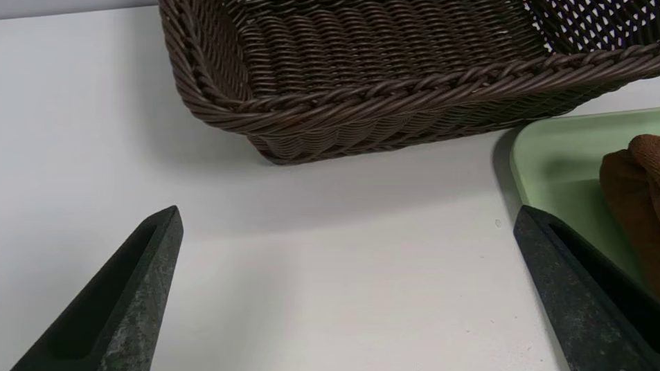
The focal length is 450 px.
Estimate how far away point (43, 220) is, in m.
0.296
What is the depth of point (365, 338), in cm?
26.4
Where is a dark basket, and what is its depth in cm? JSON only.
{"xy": [422, 61], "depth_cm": 33.3}
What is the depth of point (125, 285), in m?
0.090
